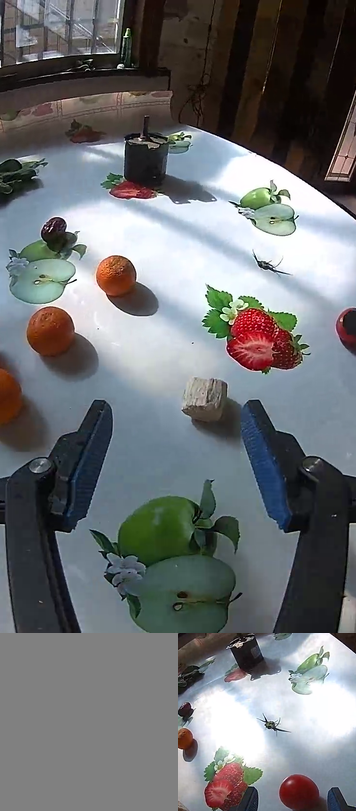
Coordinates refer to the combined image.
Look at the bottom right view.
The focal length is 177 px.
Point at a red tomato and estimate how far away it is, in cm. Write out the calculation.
Location: (299, 791)
Endpoints: (278, 793), (319, 791)
Span in the image = sqrt((319 - 278)**2 + (793 - 791)**2) = 41 px
Real span ~ 3.2 cm
Depth = focal length * real span / span in the image = 177 * 3.2 / 41 = 13.8 cm
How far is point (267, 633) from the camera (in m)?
0.464
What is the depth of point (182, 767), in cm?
21.8
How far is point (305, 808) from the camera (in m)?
0.132
